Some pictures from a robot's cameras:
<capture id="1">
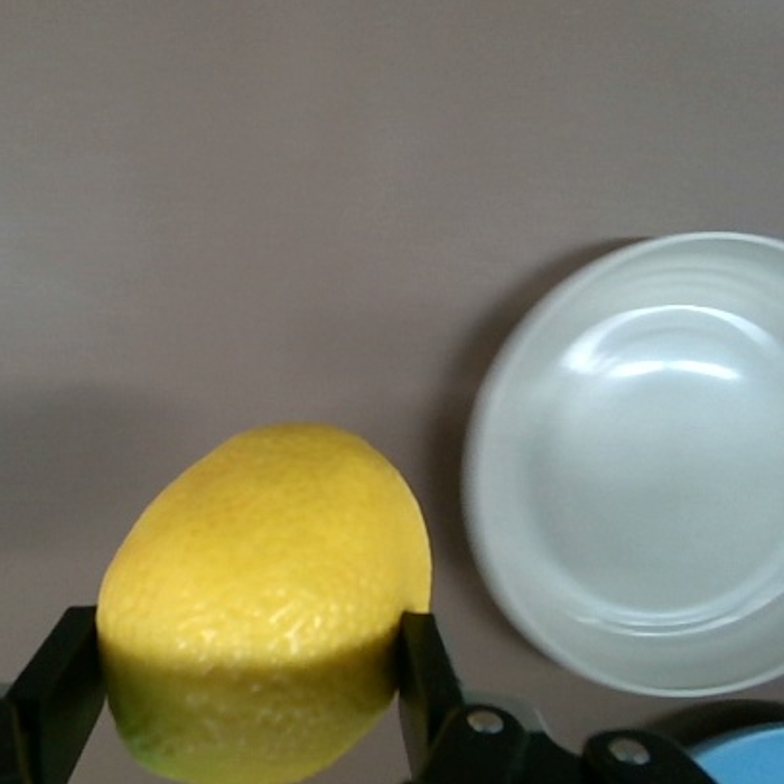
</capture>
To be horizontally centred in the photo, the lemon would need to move right.
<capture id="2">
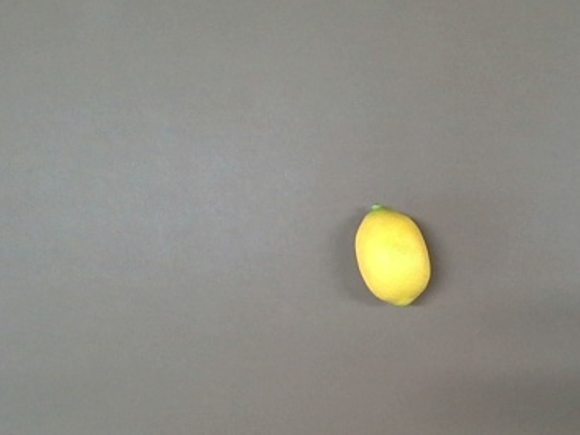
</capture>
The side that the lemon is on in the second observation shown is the right.
